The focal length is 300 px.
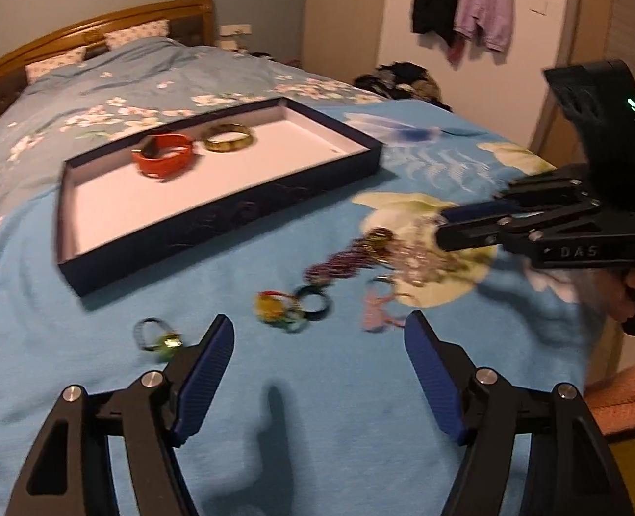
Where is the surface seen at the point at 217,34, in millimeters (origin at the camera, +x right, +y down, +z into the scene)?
(-781, -1707, 1759)

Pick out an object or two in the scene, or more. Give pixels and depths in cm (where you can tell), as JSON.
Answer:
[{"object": "black ring", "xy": [314, 303]}, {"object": "orange watch", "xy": [165, 158]}, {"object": "clear crystal bracelet", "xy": [415, 261]}, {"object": "gold bangle", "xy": [228, 139]}, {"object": "green charm", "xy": [160, 337], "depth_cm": 14.9}, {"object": "dark blue tray", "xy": [238, 217], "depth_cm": 21.2}]

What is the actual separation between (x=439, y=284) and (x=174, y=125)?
320 mm

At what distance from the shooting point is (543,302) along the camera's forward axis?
0.18 metres

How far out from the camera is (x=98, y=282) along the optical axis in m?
0.16

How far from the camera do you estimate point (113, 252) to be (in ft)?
0.52

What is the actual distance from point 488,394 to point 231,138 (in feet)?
1.15

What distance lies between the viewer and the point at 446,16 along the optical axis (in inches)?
42.12

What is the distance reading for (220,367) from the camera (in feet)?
0.33

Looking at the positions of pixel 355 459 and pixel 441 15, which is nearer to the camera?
pixel 355 459

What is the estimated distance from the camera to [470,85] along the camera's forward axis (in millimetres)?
1316

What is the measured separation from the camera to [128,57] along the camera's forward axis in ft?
3.96

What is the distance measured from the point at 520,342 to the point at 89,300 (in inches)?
11.15

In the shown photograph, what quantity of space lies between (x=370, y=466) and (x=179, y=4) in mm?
2461

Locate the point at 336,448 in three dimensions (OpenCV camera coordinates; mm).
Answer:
(8, 87, 118)

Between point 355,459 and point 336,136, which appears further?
point 336,136

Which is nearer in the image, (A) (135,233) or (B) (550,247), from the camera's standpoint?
(B) (550,247)

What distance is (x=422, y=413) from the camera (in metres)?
0.13
